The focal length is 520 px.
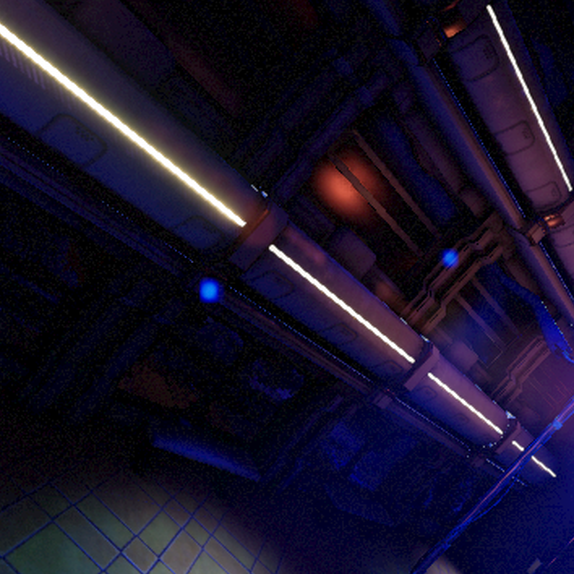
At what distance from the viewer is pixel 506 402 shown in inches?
554

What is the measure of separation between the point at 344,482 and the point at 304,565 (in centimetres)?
357

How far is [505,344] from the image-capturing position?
1371 centimetres

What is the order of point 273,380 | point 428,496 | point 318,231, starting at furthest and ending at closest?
point 428,496 → point 273,380 → point 318,231

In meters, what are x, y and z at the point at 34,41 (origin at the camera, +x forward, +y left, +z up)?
(5.40, 2.45, 2.44)

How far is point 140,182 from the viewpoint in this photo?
648 cm

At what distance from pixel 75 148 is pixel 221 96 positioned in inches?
93.6

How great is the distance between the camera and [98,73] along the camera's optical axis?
19.0ft

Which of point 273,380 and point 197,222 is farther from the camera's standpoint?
point 273,380

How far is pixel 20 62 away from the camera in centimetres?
541

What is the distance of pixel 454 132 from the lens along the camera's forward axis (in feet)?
28.0

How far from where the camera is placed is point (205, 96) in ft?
24.2

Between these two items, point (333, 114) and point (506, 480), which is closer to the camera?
point (506, 480)

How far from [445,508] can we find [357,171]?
41.9ft

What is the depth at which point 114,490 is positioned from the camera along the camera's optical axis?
8121 mm

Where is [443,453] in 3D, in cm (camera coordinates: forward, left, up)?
(1410, -440, -460)

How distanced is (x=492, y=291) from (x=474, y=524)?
955 centimetres

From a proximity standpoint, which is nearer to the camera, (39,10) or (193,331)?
(39,10)

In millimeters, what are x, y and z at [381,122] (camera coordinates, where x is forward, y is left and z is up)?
(8813, -1684, 2871)

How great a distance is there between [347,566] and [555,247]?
27.3ft

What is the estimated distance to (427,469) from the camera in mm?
14225

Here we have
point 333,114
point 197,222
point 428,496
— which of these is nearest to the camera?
point 197,222

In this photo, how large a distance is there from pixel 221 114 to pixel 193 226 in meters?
1.82
